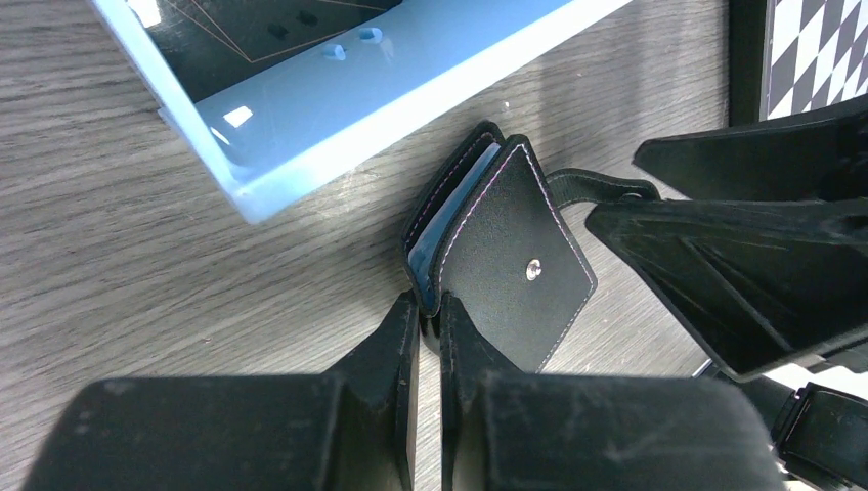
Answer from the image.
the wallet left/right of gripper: Right.
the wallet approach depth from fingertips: 17 mm.
